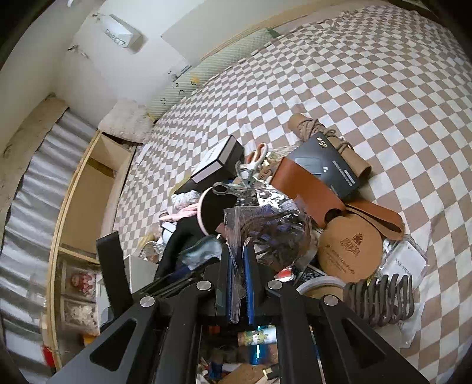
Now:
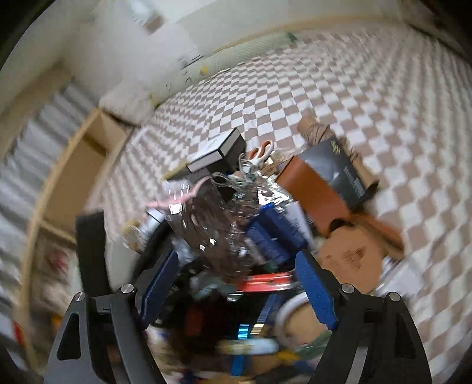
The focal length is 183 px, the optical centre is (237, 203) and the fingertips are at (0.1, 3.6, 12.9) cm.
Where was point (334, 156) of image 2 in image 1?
[322, 150]
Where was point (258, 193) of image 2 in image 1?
[257, 196]
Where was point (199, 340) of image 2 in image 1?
[220, 336]
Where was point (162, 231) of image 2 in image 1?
[177, 241]
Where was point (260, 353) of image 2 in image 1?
[273, 342]
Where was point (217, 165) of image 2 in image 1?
[218, 174]
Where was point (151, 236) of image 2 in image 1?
[166, 246]
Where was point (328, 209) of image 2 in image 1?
[321, 202]
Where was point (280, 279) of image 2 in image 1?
[283, 272]
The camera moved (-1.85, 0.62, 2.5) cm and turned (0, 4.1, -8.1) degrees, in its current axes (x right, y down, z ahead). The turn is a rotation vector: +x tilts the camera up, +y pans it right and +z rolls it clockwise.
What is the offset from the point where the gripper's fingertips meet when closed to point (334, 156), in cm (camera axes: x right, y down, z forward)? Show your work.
In image 1: (322, 150)
Lens distortion: too large to triangulate
Depth by eye ≈ 21.5 cm
Right of the camera ≈ 13.1 cm
Down from the camera ≈ -6.3 cm
Offset = (right, down, depth) − fingertips = (13.1, -6.3, 21.5) − (0.1, 3.6, 12.9) = (13.0, -9.9, 8.6) cm
Between the fingers? no
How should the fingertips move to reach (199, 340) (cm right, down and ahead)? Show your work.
In image 1: (220, 336)
Lens distortion: large, but it has little effect on this depth
Without the rotation = (220, 336) rotated by (0, -4.1, 8.1) degrees = (188, 333)
Disparity in x = 188 − 199 = -11 px
Pixels from centre = 188 − 237 = -49 px
Depth = (focal length × move right − pixels from centre × move ahead) ÷ disparity = (183 × (-1.85) − (-49) × 2.5) ÷ (-11) = (-338.55 − (-122.5)) ÷ (-11) = -216.05 ÷ (-11) = 19.6 cm
Right of the camera ≈ -5.4 cm
Down from the camera ≈ 19.0 cm
Offset = (right, down, depth) − fingertips = (-5.4, 19.0, 19.6) − (0.1, 3.6, 12.9) = (-5.5, 15.4, 6.7) cm
Between the fingers? no
